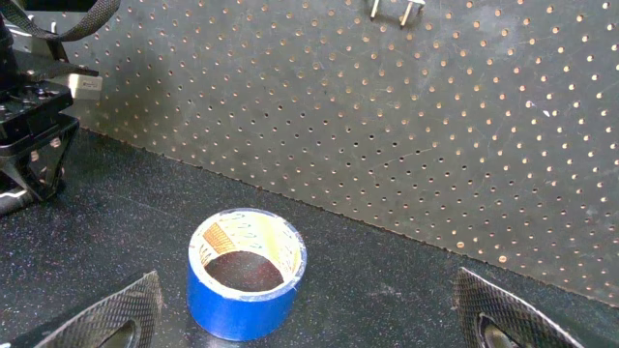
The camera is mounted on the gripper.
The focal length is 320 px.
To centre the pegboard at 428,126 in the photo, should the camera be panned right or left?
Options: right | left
right

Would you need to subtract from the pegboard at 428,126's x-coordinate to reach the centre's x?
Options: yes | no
yes

